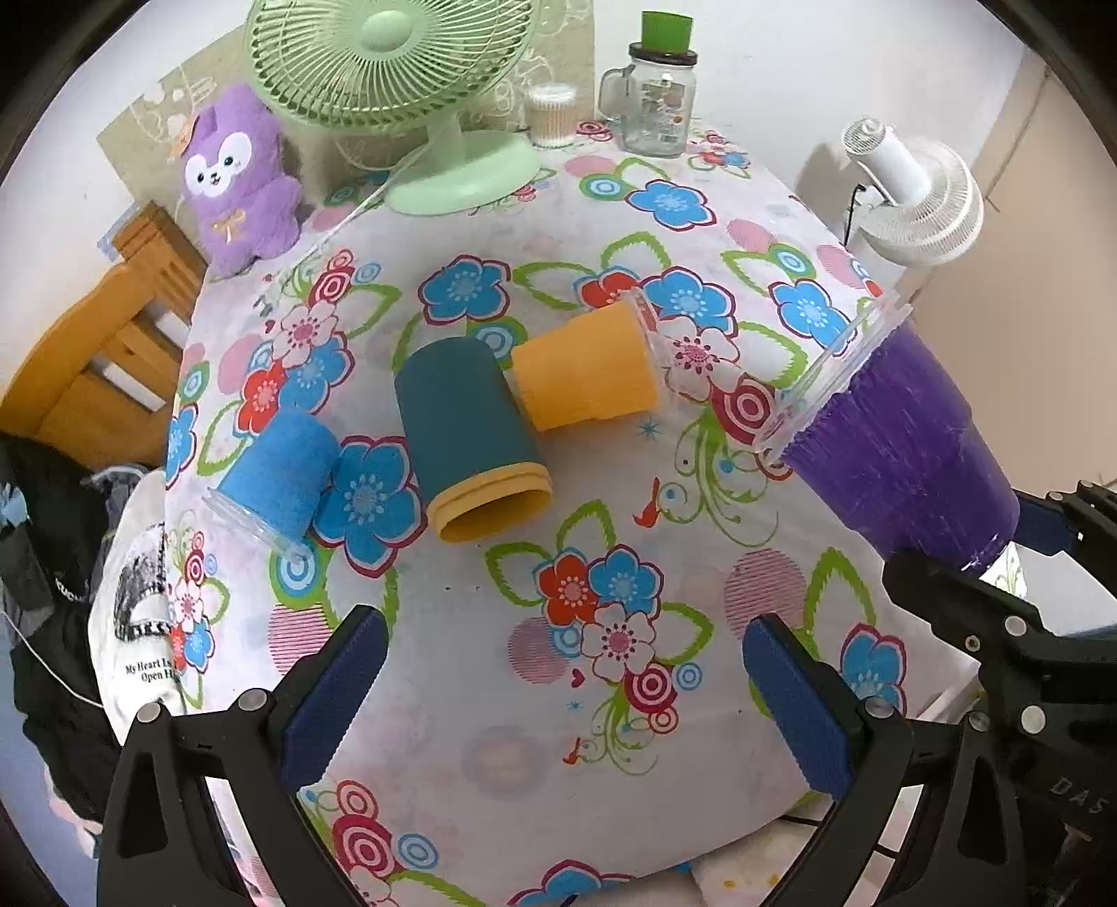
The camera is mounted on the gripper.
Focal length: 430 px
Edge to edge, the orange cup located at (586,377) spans 74 mm.
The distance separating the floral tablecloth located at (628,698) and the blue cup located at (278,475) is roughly 235 mm.
